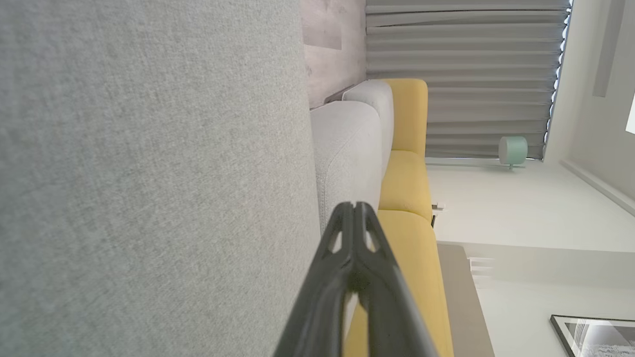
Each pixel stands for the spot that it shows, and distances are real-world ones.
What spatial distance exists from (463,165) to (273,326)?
344.0 centimetres

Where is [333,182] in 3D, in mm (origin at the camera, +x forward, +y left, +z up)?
(665, -36, -8)

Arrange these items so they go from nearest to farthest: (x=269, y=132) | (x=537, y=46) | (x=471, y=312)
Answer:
(x=269, y=132), (x=471, y=312), (x=537, y=46)

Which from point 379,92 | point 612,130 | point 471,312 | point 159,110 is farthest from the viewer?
point 612,130

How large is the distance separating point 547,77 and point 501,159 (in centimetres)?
102.5

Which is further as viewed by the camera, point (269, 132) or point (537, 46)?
point (537, 46)

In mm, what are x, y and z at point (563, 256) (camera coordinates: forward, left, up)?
(1747, -1508, -484)

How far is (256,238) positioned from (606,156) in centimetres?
353.2

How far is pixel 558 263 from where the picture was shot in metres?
1.77

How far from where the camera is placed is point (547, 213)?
2164 millimetres

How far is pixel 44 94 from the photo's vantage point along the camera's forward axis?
0.368 ft

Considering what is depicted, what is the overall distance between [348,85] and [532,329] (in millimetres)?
2027

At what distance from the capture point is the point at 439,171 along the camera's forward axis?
3.14 meters

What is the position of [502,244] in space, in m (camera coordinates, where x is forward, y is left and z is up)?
(1.843, -1.160, -0.412)

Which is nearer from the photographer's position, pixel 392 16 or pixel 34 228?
pixel 34 228

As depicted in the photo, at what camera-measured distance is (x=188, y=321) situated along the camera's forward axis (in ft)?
0.58

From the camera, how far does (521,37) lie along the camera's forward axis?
2.97m

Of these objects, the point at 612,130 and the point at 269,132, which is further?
the point at 612,130

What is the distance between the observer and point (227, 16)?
0.698 feet

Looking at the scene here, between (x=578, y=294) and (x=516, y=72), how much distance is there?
7.697ft

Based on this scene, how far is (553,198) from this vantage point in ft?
7.83

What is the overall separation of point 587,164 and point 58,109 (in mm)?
3861

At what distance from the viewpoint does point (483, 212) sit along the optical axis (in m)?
2.26
